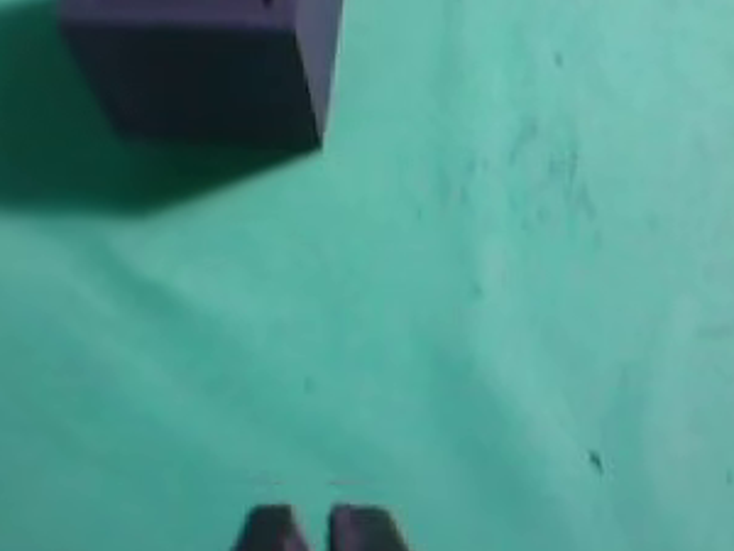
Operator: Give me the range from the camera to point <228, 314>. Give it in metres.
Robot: 0.43
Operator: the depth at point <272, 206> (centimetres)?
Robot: 44
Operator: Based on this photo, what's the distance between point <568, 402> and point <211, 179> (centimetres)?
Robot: 16
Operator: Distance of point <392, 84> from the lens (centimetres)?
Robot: 46
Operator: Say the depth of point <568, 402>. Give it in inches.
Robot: 16
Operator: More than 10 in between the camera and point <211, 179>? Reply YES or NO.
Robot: YES
